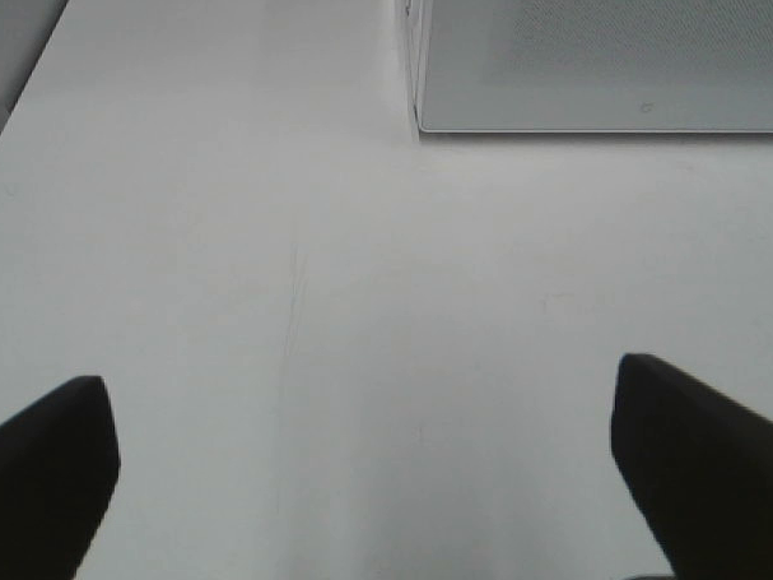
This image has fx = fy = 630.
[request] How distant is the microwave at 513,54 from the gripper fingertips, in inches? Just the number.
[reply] 15.1
